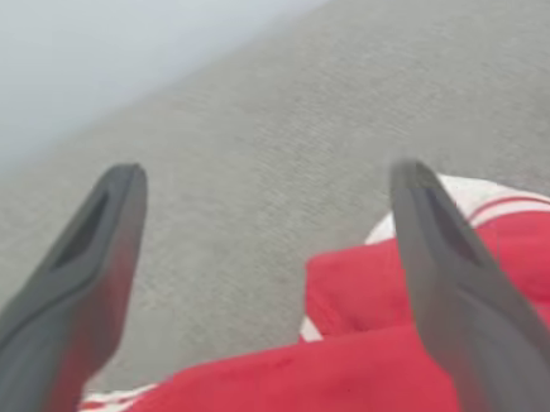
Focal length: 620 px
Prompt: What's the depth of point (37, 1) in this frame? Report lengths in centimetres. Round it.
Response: 47 centimetres

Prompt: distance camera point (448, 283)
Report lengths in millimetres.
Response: 80 millimetres

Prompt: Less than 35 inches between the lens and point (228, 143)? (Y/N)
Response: Y

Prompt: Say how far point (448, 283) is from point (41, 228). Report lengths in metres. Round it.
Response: 0.28 metres

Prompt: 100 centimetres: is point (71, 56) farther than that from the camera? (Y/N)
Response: N

